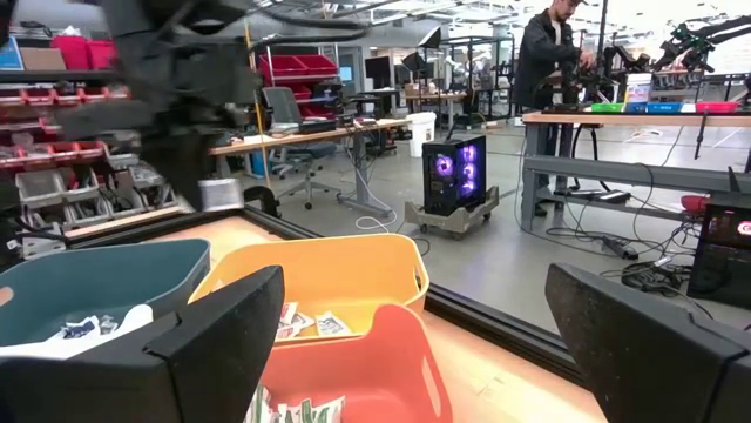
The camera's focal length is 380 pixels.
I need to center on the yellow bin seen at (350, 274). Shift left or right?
left
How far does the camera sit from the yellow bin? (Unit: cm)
44.4
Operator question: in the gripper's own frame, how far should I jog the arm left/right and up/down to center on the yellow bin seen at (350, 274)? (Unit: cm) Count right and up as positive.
-4.1, -16.7
